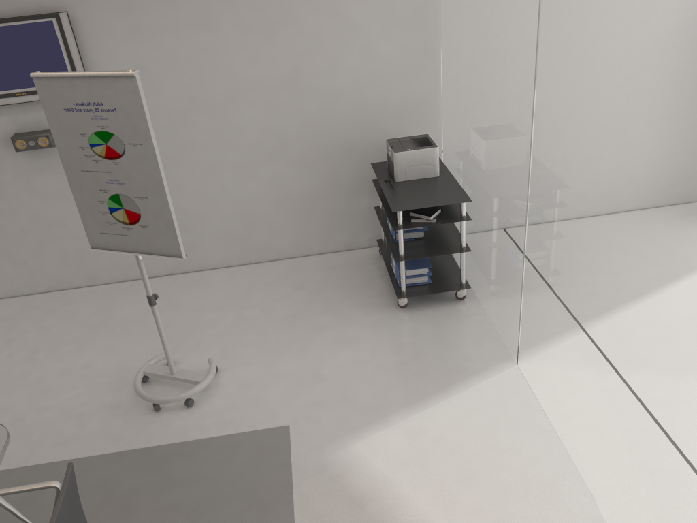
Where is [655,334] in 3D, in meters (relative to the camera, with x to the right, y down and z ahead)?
(1.16, 0.28, 2.27)

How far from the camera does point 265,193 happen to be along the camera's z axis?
517cm

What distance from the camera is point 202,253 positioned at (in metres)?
5.38

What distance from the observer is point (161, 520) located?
316cm

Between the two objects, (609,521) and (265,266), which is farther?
(265,266)

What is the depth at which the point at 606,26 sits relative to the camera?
232cm

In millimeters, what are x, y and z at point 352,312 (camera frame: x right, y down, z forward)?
(29, 397, 4663)

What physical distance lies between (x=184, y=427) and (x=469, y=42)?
122 inches

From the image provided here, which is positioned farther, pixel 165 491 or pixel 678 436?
pixel 165 491

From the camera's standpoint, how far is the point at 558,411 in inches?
132

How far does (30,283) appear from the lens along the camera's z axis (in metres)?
5.31

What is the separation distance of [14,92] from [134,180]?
1.94m

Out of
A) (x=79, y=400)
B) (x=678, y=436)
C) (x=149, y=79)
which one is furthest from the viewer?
(x=149, y=79)

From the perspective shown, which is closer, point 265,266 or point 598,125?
point 598,125

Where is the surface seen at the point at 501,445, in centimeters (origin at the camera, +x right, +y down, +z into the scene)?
(86, 104, 340)

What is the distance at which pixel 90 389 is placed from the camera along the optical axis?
13.6 ft

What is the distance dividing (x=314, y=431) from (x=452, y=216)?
180cm

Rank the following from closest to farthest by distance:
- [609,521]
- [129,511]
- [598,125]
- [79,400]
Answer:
[598,125]
[609,521]
[129,511]
[79,400]

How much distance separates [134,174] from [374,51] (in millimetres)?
2295

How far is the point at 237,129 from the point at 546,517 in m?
3.54

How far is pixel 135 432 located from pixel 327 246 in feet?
7.88

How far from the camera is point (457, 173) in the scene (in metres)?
4.77

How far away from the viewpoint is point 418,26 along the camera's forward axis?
4.66 m
